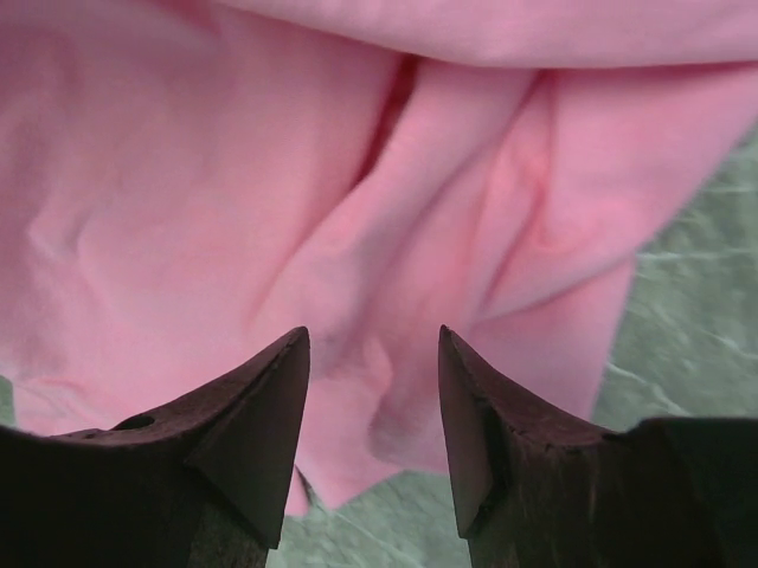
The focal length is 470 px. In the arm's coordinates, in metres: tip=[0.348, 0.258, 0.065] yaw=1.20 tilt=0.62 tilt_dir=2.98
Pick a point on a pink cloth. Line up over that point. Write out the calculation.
Pink cloth: pixel (217, 188)
Where the gripper would land: (390, 301)
Offset right in the image ≈ -0.071 m
Offset up in the image ≈ 0.043 m
Image right, in the arm's axes = (cos(yaw), sin(yaw)) = (cos(1.20), sin(1.20)) = (0.362, 0.932)
Image up, in the arm's axes = (-sin(yaw), cos(yaw)) = (-0.932, 0.362)
Move = offset right · image right + offset up · image up = -0.071 · (0.362, 0.932) + 0.043 · (-0.932, 0.362) = (-0.066, -0.051) m
Target = tip + move = (0.348, 0.258) + (-0.066, -0.051) = (0.282, 0.207) m
Distance to move = √((-0.066)² + (-0.051)²) = 0.083 m
Lined up to begin with (within 0.02 m)? 0.083 ≥ 0.02, so no
